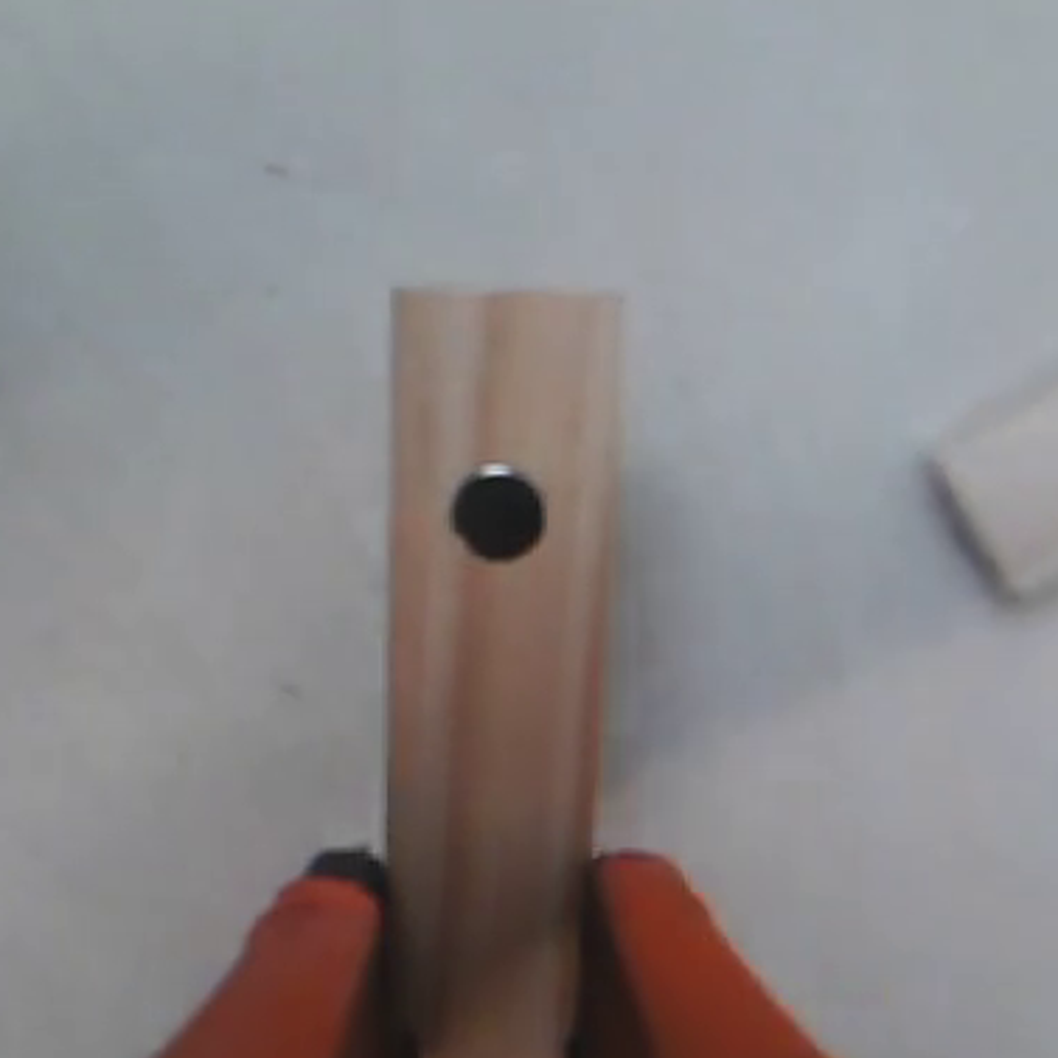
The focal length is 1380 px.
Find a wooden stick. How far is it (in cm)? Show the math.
Pixel: (506, 385)
Endpoints: (388, 804), (593, 807)
Apparent span = √((593 - 388)² + (807 - 804)²) = 205 px
Actual span ≈ 1.6 cm
Depth = focal length × actual span / apparent span = 1380 × 1.6 / 205 = 10.8 cm
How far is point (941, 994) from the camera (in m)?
0.176
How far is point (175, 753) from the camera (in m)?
0.151
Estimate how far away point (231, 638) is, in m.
0.148
